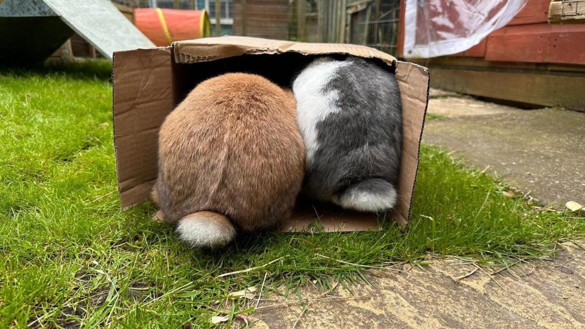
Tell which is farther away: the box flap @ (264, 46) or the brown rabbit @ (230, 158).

The box flap.

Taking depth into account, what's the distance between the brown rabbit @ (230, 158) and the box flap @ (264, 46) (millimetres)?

202 mm.

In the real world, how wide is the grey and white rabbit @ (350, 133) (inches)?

5.2 in.

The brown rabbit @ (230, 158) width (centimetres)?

18.1 cm.

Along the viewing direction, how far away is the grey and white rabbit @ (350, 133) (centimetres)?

64.6 cm.

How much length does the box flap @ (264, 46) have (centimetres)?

31.9 cm.

